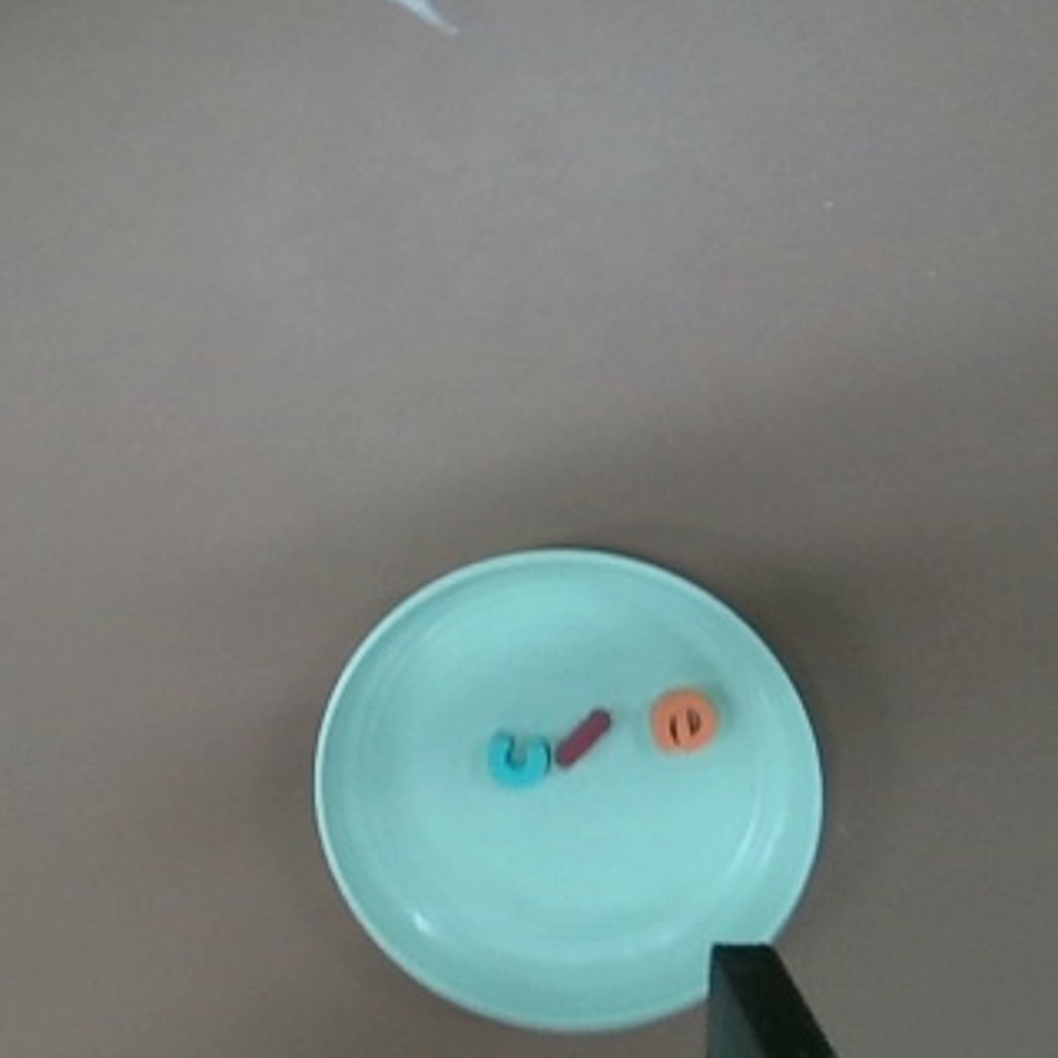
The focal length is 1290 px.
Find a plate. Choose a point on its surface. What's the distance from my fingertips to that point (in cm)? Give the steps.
Where the fingertips would meet: pixel (334, 971), depth: about 16.4 cm
Plate: pixel (555, 903), depth: about 52.8 cm
Forward = object depth - fingertip depth = 52.8 - 16.4 = 36.4 cm
Right of the fingertips: about 6.8 cm
Down from the fingertips: about 11.0 cm
Distance = sqrt(forward^2 + right^2 + down^2) = sqrt(36.4^2 + 6.8^2 + 11.0^2) = 38.6 cm
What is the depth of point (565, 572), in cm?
49.8
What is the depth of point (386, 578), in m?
0.523
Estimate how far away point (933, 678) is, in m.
0.505
